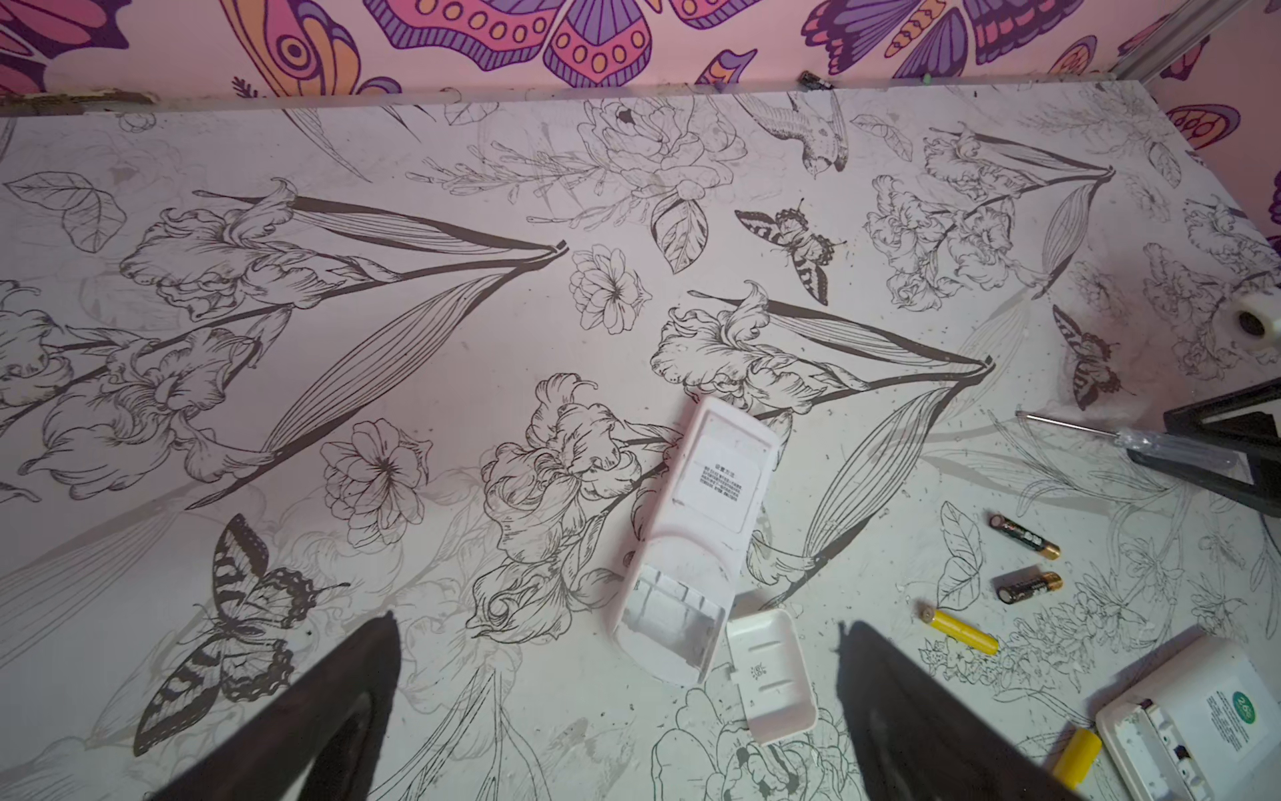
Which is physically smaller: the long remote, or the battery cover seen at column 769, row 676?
The battery cover.
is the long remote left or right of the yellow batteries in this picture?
Left.
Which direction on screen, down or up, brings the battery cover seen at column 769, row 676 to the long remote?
Up.
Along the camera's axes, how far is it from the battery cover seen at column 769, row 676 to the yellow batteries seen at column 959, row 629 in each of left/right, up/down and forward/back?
Right: 11.9 cm / up: 1.4 cm / forward: 2.0 cm.
